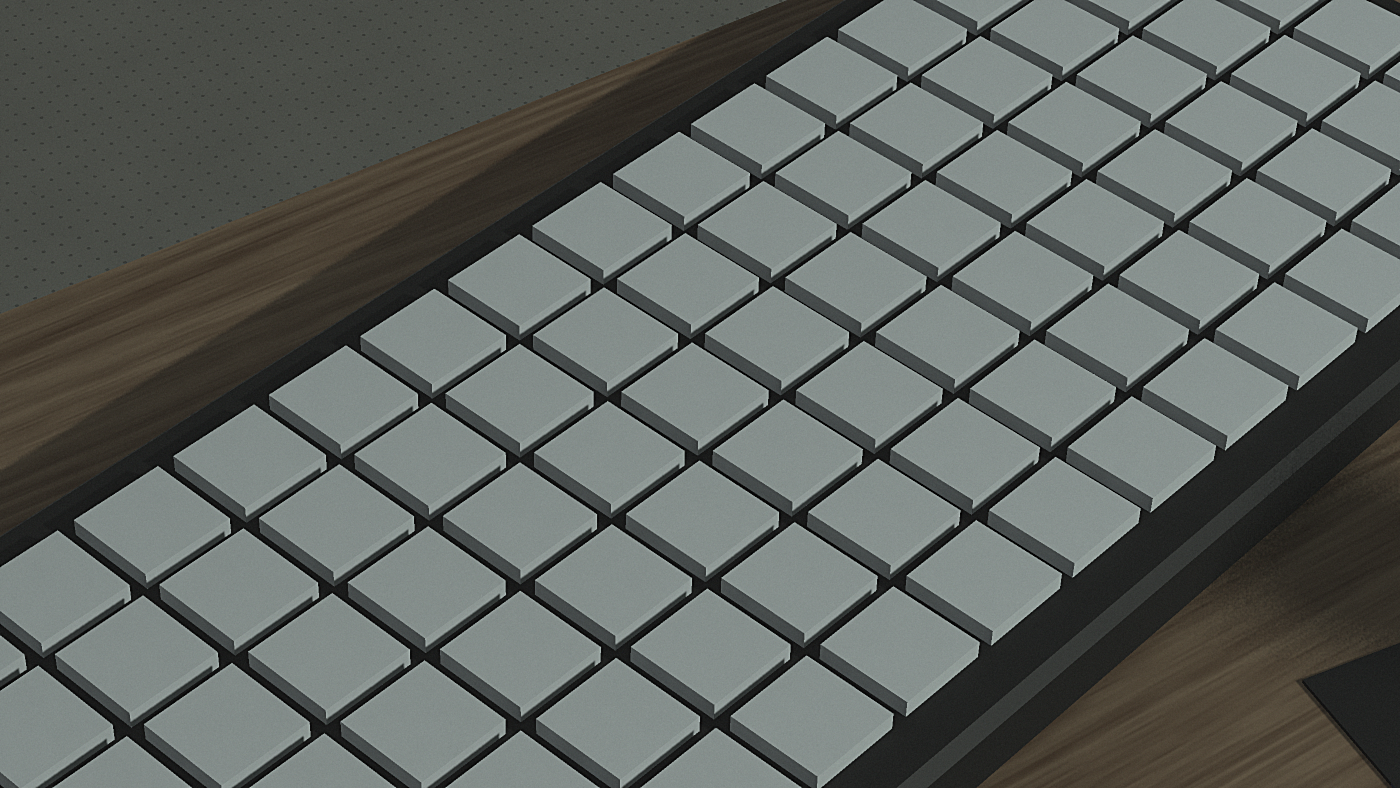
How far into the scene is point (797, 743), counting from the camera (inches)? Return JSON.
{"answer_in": 17.8}

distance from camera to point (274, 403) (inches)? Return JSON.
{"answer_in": 19.8}

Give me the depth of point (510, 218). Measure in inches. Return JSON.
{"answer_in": 21.3}

